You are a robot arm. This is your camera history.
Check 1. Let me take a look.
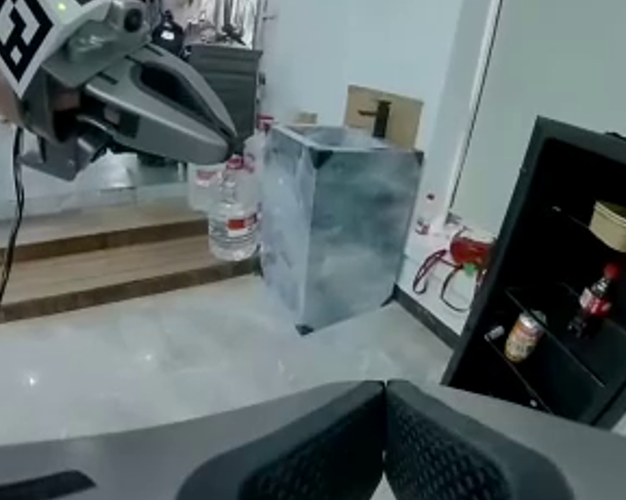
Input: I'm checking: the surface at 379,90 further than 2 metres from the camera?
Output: No.
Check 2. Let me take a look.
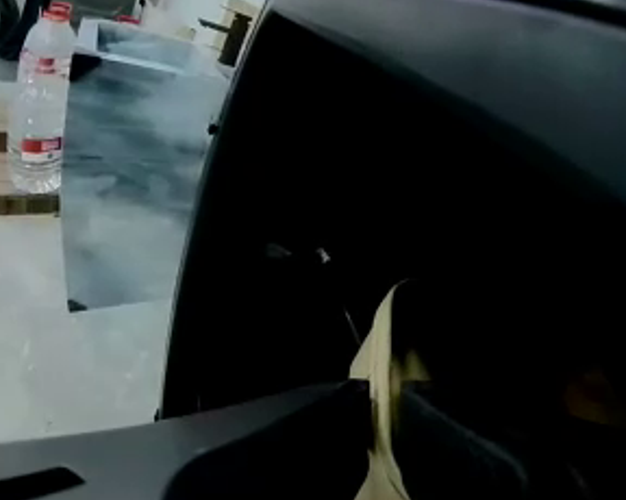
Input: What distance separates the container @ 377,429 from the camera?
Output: 0.10 metres.
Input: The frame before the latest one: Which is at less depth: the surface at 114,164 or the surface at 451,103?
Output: The surface at 451,103.
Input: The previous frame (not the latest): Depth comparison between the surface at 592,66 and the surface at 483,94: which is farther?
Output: The surface at 483,94.
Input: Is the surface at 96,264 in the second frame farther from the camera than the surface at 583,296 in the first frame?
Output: Yes.
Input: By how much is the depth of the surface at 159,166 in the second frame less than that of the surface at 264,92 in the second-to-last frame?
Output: 2.01 metres.
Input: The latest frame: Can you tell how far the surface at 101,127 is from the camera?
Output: 0.73 metres.
